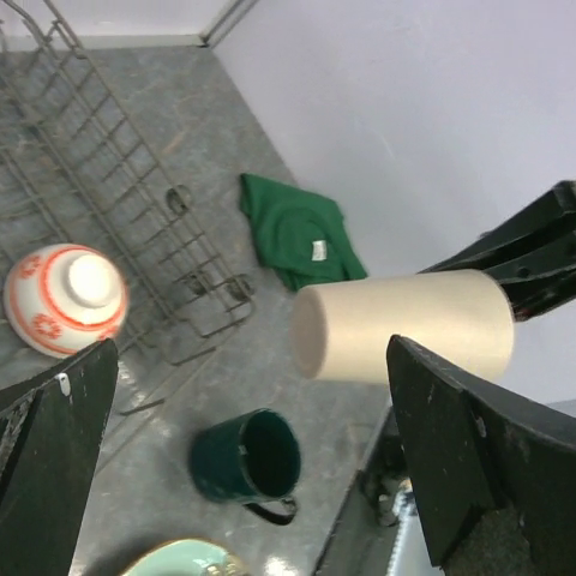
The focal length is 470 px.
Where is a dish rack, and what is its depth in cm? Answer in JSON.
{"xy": [7, 153], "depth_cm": 48.2}
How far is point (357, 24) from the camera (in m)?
0.782
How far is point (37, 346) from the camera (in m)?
0.417
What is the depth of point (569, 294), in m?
0.333
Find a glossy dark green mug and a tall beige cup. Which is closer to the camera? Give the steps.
Glossy dark green mug: at (223, 465), depth ≈ 45.5 cm
Tall beige cup: at (454, 312), depth ≈ 29.8 cm
Comparison: 29.8 < 45.5
Closer: tall beige cup
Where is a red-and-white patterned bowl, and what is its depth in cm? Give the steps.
Location: (66, 303)
Opposite edges: (10, 321), (120, 274)
Span in the image = √((120 - 10)² + (321 - 274)²) = 120 px
True span ≈ 10.3 cm
Distance = focal length · true span / span in the image = 470 · 10.3 / 120 = 40.3 cm
